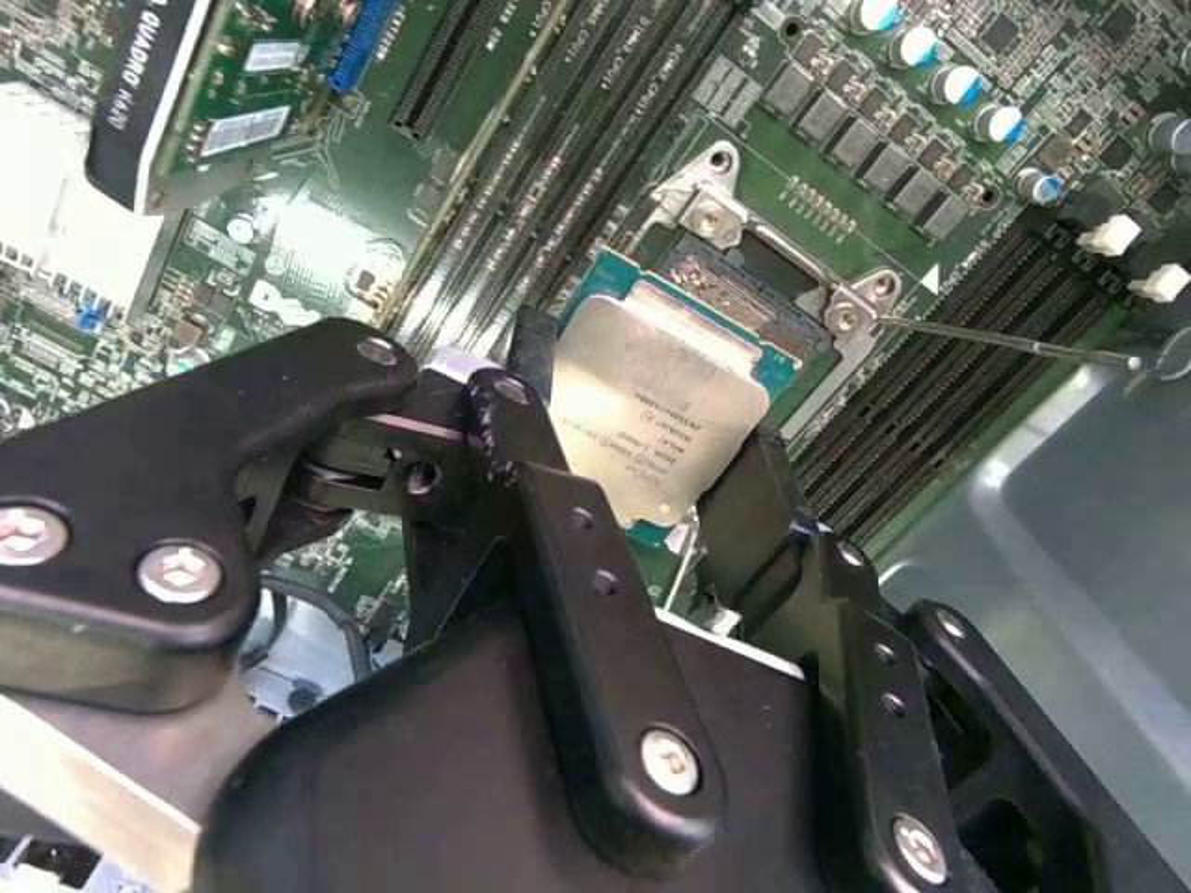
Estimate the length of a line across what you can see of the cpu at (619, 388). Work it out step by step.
True size ≈ 4.1 cm
Edge pixels: (557, 350), (732, 456)
Size in the image = √((732 - 557)² + (456 - 350)²) = 205 px
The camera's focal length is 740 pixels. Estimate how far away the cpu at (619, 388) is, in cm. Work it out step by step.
Depth = focal length × true size / size in the image = 740 × 4.1 / 205 = 14.8 cm
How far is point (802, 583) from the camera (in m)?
0.114
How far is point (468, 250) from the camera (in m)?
0.194
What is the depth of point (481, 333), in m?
0.205
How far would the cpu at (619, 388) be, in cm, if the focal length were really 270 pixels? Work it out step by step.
Depth = focal length × true size / size in the image = 270 × 4.1 / 205 = 5.4 cm
